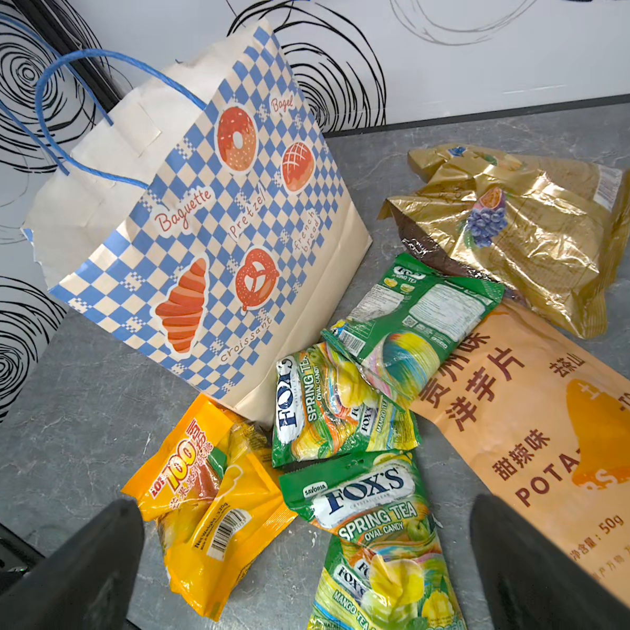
Question: Which is closer to the camera if you compare the orange-tan pouch at pixel (618, 478) and the green snack pack at pixel (419, 311)?
Answer: the orange-tan pouch

Question: How wide does the cream checkered paper bag at pixel (209, 265) measure? Round it.
Answer: 34 centimetres

Question: Okay, the cream checkered paper bag at pixel (209, 265) versus the gold foil pack at pixel (527, 221): which one's closer to the camera?
Answer: the cream checkered paper bag

